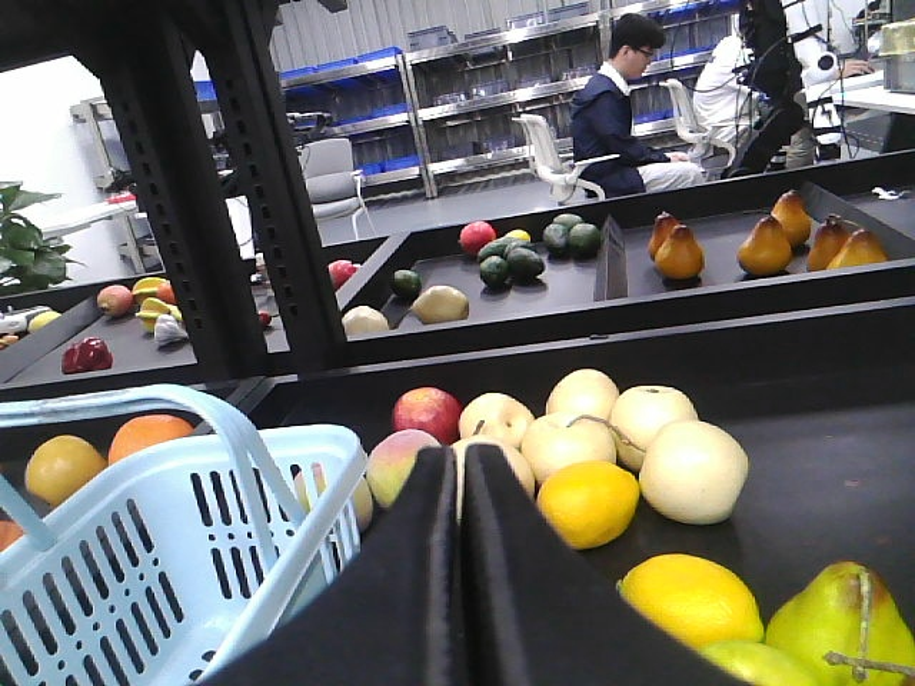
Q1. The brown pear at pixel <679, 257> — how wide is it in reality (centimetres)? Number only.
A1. 7.4

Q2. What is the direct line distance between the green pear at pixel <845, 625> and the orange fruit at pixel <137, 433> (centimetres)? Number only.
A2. 67.7

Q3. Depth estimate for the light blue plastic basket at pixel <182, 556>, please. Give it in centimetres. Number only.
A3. 54.7

